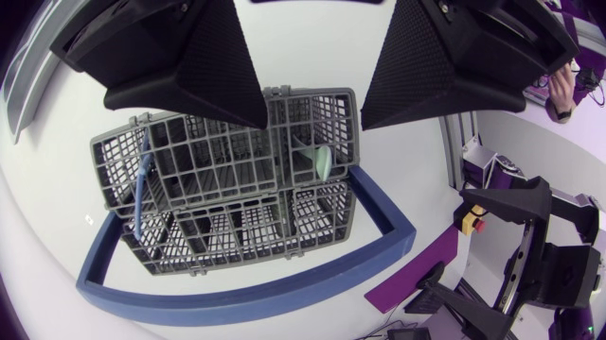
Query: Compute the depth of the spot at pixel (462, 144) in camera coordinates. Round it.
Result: 13 inches
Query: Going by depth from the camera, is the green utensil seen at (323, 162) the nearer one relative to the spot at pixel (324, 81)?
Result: yes
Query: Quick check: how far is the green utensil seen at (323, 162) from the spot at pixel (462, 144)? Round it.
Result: 13 inches
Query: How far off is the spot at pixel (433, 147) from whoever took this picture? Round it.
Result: 14 inches
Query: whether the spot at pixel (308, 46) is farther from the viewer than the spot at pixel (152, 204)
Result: yes
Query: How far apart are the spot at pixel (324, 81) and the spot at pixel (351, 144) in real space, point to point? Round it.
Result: 5 inches
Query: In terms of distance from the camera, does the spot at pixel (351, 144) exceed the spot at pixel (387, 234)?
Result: yes
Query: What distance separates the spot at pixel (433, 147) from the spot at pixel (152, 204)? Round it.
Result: 17 inches
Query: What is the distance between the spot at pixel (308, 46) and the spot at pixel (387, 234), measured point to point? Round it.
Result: 9 inches
